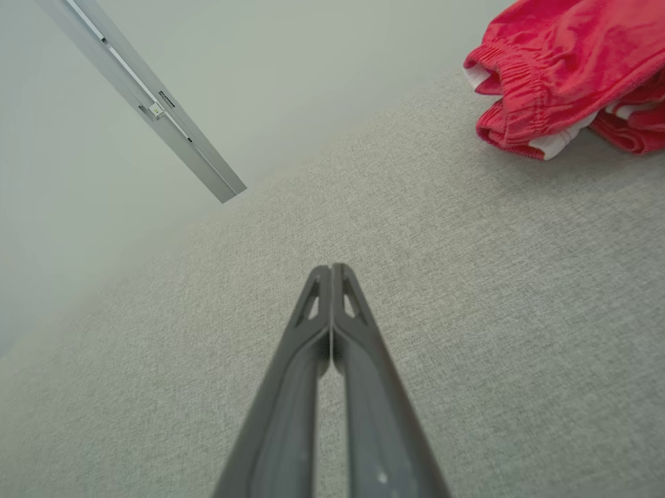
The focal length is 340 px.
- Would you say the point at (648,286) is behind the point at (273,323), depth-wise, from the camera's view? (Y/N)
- N
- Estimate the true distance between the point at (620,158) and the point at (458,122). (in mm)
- 129 mm
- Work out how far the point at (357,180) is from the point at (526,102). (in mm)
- 153 mm
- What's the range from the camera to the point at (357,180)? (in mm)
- 305 mm
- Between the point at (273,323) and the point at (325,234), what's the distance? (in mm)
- 81 mm
